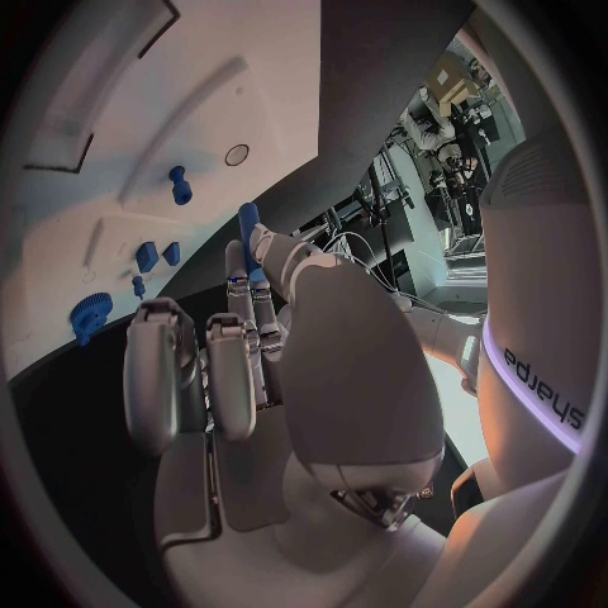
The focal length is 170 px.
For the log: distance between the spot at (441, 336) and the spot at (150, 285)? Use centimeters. 58.7
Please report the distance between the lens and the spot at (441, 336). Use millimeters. 320
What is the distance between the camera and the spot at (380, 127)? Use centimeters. 19.6
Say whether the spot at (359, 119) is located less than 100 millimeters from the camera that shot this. No
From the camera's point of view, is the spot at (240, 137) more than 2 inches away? Yes
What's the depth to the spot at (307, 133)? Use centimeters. 14.5
